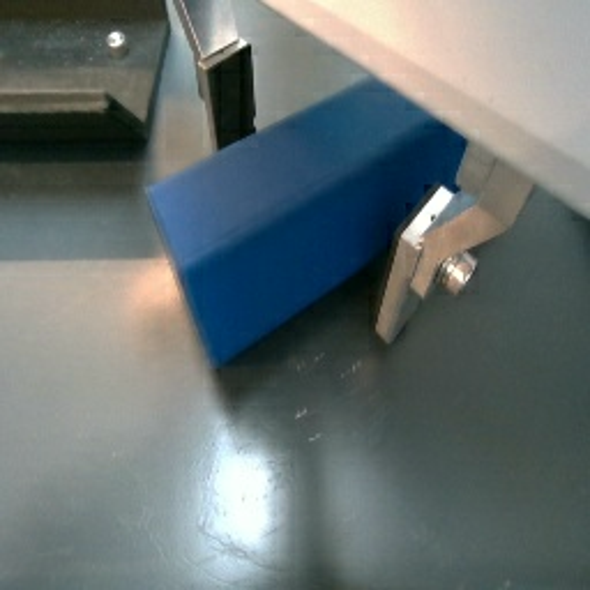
Input: For this image, determine the depth of the spot at (351, 390). No need to be exact. Answer in a sentence.
Output: The z-distance from the camera to the spot at (351, 390) is 13 centimetres.
Input: Estimate the distance from the camera to the spot at (399, 203). No need to be exact. Answer in a sentence.
Output: Judging by eye, the spot at (399, 203) is 13 centimetres from the camera.
Input: how far is it the spot at (445, 155) to the spot at (86, 337)
No need to be exact. Reply in plain English.
Output: Straight-line distance, the spot at (445, 155) to the spot at (86, 337): 14 centimetres.
Input: How far into the scene is the spot at (86, 337), counting from the camera? No need to be exact. Answer in a sentence.
Output: The distance between the lens and the spot at (86, 337) is 14 centimetres.
Input: What's the camera depth reading for the spot at (579, 342)? No need to be exact. Answer in a sentence.
Output: Measured from the camera, the spot at (579, 342) is 14 centimetres away.
Input: Report the depth value at the spot at (445, 155). No need to be exact. Answer in a sentence.
Output: The camera is separated from the spot at (445, 155) by 13 centimetres.
Input: What distance separates the spot at (215, 471) from the spot at (150, 31)? No need to be exact. Answer in a sentence.
Output: The vector from the spot at (215, 471) to the spot at (150, 31) has a length of 19 centimetres.
